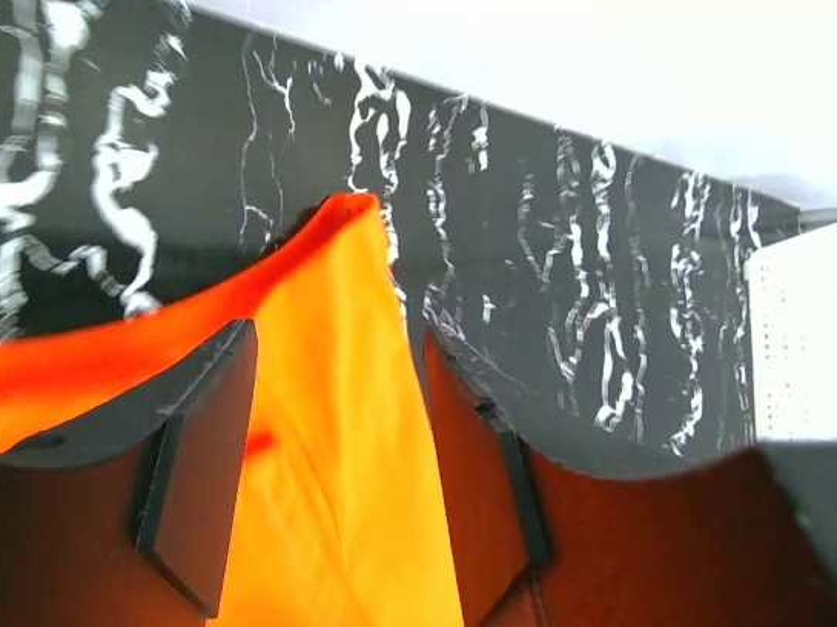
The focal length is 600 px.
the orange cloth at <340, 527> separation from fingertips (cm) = 16.3
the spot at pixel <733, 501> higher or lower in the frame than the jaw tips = lower
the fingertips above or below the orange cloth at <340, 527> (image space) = above
